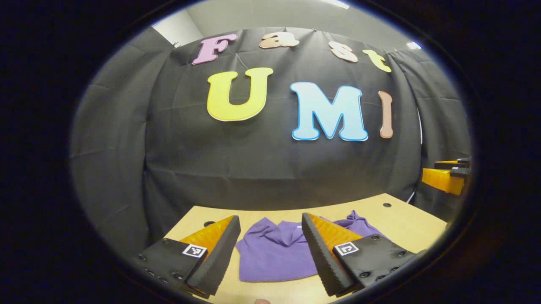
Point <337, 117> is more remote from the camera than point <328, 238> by 47cm.
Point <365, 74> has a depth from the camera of 49cm.
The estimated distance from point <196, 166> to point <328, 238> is 69cm.
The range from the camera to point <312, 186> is 61cm.
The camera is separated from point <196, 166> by 62cm.
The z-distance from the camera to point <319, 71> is 54cm.
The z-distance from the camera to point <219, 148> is 61cm.
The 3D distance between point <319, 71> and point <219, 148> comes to 68cm.
